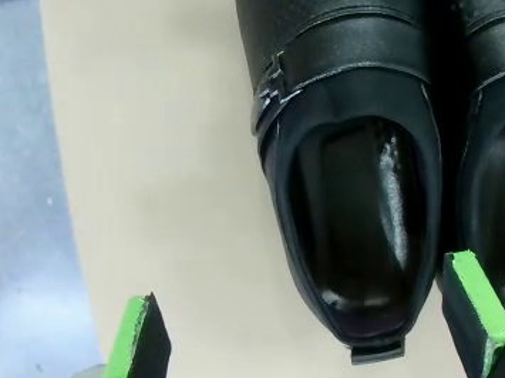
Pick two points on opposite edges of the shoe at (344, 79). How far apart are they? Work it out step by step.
Actual size ≈ 6.8 cm
Edges: (255, 89), (429, 71)
Size in the image = √((429 − 255)² + (89 − 71)²) = 175 px
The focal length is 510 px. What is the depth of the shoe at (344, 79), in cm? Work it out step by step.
Depth = focal length × actual size ÷ size in the image = 510 × 6.8 ÷ 175 = 19.8 cm
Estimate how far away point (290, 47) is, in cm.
19.2
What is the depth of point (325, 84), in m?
0.176
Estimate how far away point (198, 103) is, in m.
0.278
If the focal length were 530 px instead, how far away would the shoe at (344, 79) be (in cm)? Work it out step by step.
Depth = focal length × actual size ÷ size in the image = 530 × 6.8 ÷ 175 = 20.6 cm
